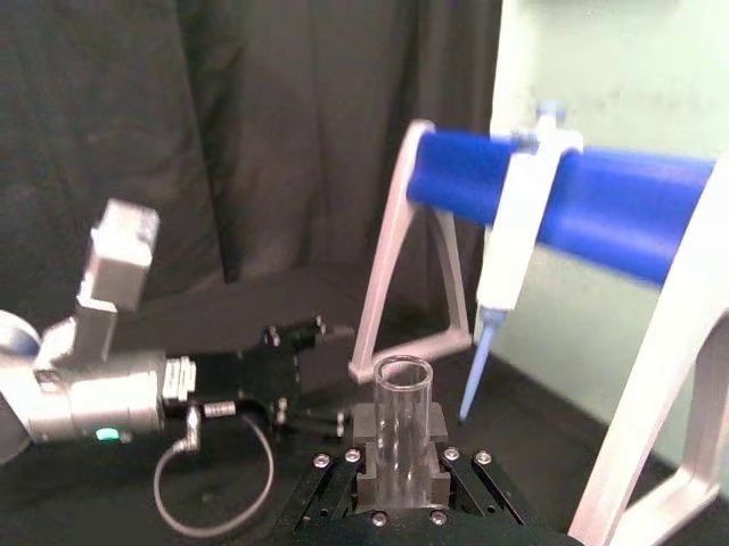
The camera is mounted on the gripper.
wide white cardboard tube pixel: Wide white cardboard tube not found.
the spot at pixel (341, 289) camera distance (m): 0.739
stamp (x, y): Not in the image.
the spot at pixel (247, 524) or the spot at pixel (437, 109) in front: spot at pixel (247, 524)
